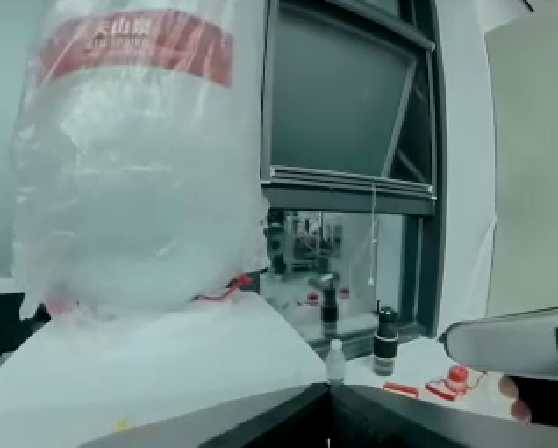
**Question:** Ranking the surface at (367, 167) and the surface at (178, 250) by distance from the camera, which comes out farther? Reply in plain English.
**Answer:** I think the surface at (367, 167).

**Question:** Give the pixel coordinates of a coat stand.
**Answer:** I can't tell, because I don't see any coat stand.

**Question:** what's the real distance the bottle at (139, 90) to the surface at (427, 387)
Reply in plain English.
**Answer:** Somewhere around 89.9 cm.

